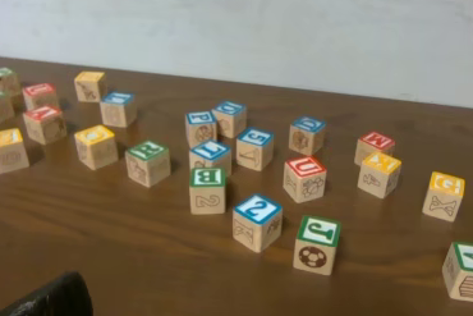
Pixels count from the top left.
For an arm entering from the left edge of the camera's view, which of the block at (472, 269) or the tan cube at (3, 142) is first in line? Answer: the tan cube
Which word, left or right, makes 'the block at (472, 269) is not to the ___ of the gripper' false from the camera's view? Answer: right
Suppose the image is mirrored top-to-bottom; is the tan cube at (3, 142) then positioned higher in it than the block at (472, 269)? Answer: no
